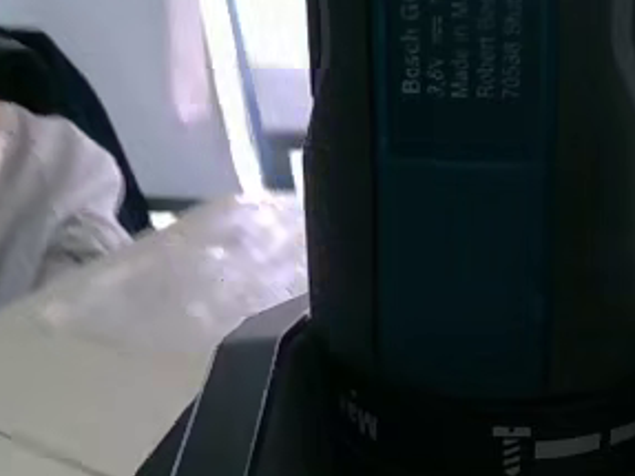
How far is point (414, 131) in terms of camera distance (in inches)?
2.69

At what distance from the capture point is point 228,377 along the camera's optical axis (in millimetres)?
77

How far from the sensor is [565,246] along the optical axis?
6.7cm

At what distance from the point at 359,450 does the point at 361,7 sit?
0.135 feet

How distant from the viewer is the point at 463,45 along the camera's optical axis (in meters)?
0.065

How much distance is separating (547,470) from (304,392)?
23 mm

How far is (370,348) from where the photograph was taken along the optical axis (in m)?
0.077

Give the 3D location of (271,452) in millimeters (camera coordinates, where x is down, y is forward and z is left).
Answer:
(17, 69, 3)

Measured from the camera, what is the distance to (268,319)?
0.088 metres

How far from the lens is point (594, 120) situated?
6.4cm

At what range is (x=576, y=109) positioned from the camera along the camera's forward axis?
6.4 centimetres

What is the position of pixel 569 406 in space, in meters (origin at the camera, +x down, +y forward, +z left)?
(0.015, 0.072, -0.022)

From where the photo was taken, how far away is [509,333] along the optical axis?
0.232ft

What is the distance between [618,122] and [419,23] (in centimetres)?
1.7

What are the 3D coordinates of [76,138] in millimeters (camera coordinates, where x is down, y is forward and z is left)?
(-122, 1112, 292)
